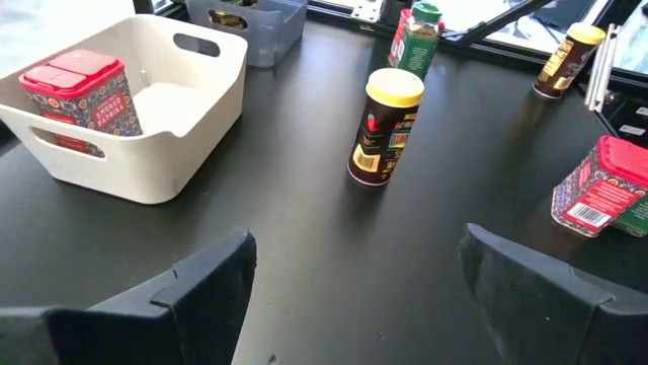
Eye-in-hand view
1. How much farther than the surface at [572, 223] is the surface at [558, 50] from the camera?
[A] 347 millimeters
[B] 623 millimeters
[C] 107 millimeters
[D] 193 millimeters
[D] 193 millimeters
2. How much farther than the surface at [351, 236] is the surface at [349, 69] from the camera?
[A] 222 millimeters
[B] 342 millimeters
[A] 222 millimeters
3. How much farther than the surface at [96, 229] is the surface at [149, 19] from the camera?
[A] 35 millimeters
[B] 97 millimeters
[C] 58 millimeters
[B] 97 millimeters
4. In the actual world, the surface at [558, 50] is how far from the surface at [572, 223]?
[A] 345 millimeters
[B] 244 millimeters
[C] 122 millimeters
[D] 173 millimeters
[A] 345 millimeters
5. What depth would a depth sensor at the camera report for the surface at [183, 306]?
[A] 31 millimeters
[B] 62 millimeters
[B] 62 millimeters
